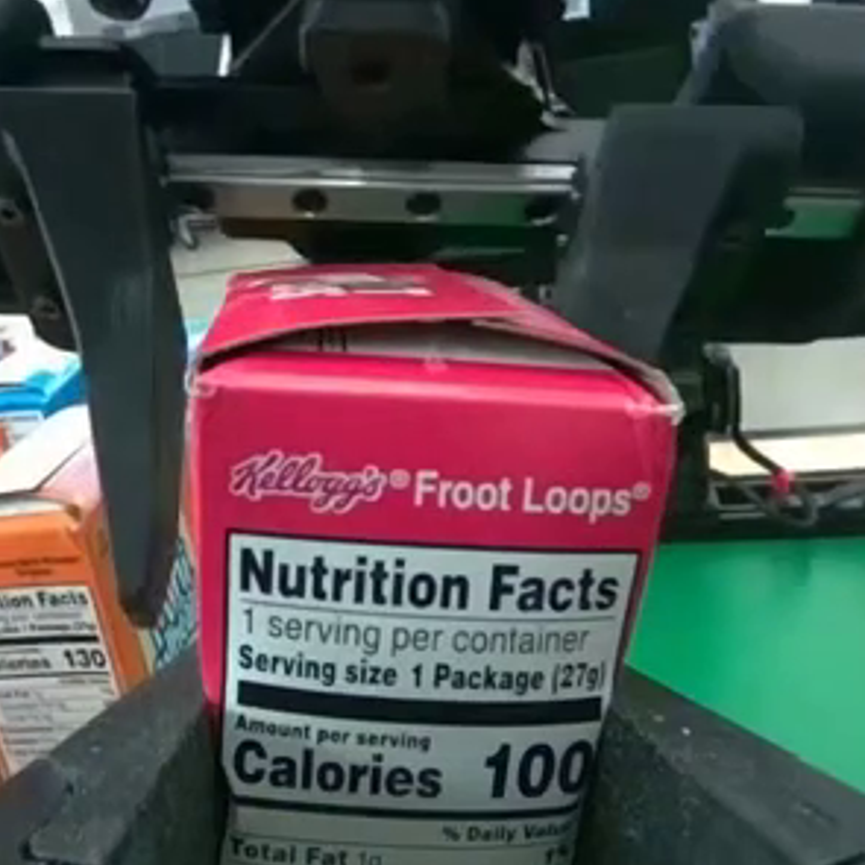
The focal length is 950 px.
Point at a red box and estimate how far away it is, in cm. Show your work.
Position in the image: (435, 441)
Opposite edges: (200, 649), (623, 649)
Size in pixels = 623 - 200 = 423 px
Real size ~ 3.8 cm
Depth = focal length * real size / size in pixels = 950 * 3.8 / 423 = 8.5 cm
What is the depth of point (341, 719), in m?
0.085
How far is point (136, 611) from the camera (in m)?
0.131
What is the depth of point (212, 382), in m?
0.079
